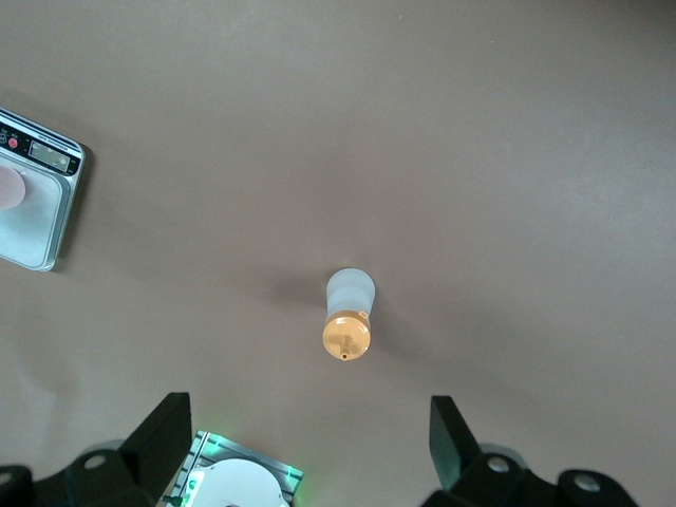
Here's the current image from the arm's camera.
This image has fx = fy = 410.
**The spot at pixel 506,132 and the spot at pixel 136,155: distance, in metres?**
0.505

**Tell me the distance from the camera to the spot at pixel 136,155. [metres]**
0.569

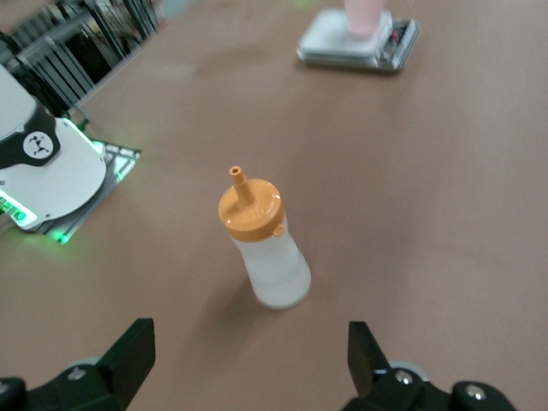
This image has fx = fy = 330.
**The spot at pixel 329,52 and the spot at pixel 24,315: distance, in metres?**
0.628

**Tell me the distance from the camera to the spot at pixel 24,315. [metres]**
0.438

